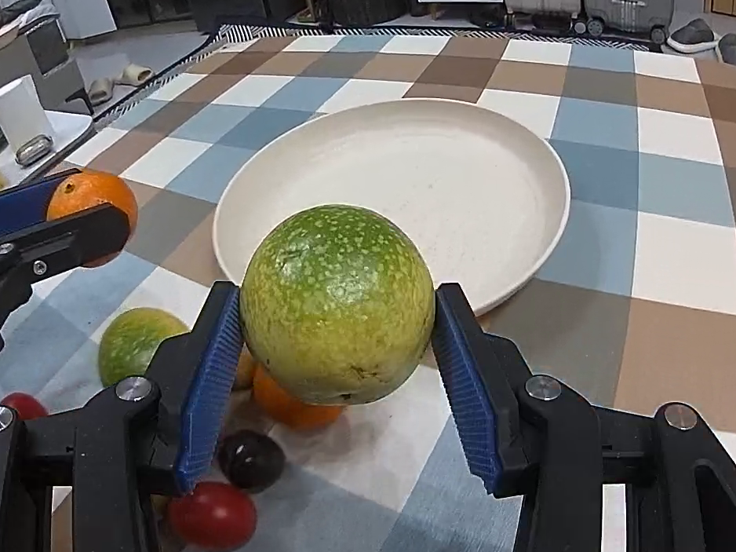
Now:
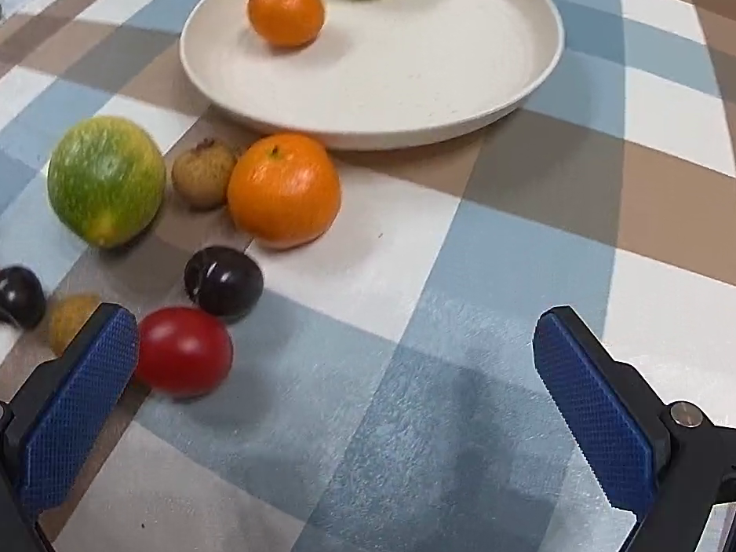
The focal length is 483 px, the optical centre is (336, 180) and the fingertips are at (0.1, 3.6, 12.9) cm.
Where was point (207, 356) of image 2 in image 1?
[234, 522]
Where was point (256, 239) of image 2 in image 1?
[277, 423]
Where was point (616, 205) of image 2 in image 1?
[616, 368]
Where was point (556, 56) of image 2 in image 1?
[563, 222]
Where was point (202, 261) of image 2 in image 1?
[230, 444]
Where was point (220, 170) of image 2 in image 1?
[249, 354]
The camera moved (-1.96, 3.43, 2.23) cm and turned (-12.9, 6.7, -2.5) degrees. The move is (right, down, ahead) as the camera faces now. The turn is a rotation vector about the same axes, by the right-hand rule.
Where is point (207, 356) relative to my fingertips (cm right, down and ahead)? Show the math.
Match in image 1: (234, 522)
Lens distortion: too large to triangulate
Depth ~ 12.8 cm
Right of the camera ~ -3.7 cm
Down from the camera ~ 5.0 cm
Offset = (right, down, depth) - fingertips = (-3.7, 5.0, 12.8) - (0.1, 3.6, 12.9) = (-3.8, 1.4, -0.1) cm
Would the fingertips close on that exact spot? maybe
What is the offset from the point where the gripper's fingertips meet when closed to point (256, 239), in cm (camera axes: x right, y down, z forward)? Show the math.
Match in image 1: (277, 423)
Lens distortion: too large to triangulate
Depth ~ 16.8 cm
Right of the camera = (x - centre x) * depth / focal length = (256 - 336) * 16.8 / 483 = -2.8 cm
Down from the camera = (y - centre y) * depth / focal length = (239 - 180) * 16.8 / 483 = 2.1 cm
Offset = (right, down, depth) - fingertips = (-2.8, 2.1, 16.8) - (0.1, 3.6, 12.9) = (-2.9, -1.5, 3.9) cm
Would the fingertips close on that exact spot? no
